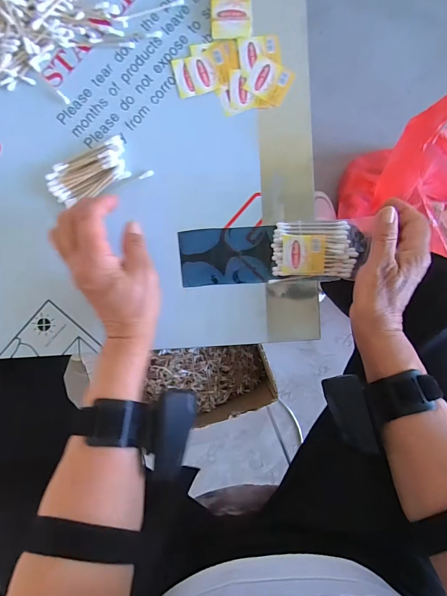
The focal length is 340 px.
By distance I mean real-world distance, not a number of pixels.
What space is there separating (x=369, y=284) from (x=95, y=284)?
0.240 meters

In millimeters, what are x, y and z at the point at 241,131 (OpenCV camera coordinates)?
(19, -176, 358)

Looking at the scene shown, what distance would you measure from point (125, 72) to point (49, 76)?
0.077 metres

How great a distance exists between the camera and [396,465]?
0.297m

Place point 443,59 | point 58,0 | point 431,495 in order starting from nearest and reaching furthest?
point 431,495
point 58,0
point 443,59

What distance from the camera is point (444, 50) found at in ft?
3.248

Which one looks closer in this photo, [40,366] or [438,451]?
[438,451]

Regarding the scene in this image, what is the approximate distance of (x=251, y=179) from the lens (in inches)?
14.18

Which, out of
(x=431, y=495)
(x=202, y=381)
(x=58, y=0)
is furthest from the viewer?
(x=202, y=381)

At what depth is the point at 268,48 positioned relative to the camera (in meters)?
0.352

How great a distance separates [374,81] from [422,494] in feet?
2.988

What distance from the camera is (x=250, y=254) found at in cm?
36.5

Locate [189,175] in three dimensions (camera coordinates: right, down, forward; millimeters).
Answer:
(-36, -131, 359)

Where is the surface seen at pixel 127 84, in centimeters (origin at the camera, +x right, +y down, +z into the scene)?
(-10.0, -22.2, 35.2)

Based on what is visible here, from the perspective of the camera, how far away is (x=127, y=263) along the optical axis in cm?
29.2

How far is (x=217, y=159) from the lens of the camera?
0.361 meters

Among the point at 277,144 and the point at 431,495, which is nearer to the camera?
the point at 431,495

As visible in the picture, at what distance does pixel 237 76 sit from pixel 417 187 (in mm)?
394

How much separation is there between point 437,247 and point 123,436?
0.608 metres

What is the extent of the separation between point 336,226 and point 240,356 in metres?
0.472

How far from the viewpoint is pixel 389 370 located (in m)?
0.301

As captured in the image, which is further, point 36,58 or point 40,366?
point 40,366

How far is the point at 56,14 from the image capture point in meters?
0.330
